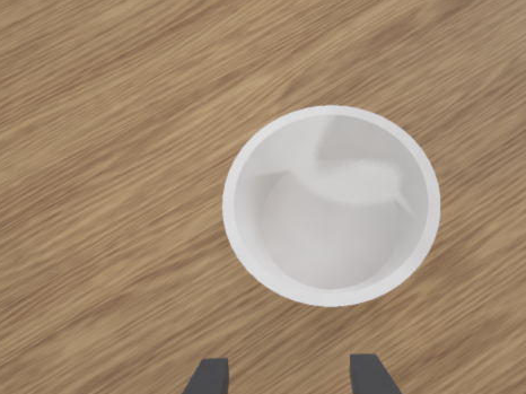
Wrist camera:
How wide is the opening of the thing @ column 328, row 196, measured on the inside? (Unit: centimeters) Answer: 8 cm
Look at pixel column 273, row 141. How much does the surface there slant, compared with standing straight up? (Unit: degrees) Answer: 13°
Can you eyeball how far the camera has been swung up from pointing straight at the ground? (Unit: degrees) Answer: 24°
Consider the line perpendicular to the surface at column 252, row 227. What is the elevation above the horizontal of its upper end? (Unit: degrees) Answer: 15°
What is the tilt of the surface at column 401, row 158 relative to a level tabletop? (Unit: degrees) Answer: 77°
